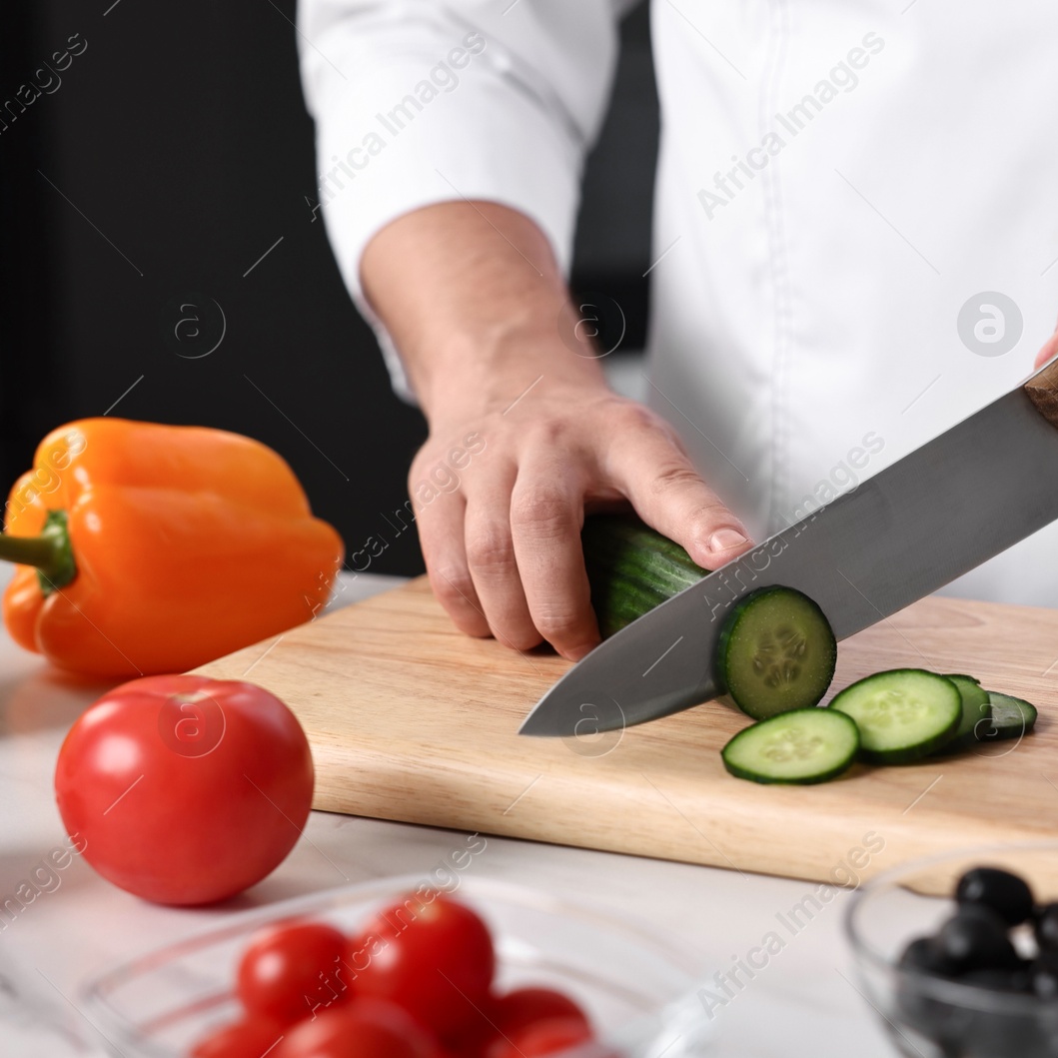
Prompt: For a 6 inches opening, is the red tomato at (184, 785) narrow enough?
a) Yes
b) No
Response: a

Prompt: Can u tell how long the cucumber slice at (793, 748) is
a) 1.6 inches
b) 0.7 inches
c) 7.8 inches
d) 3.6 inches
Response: a

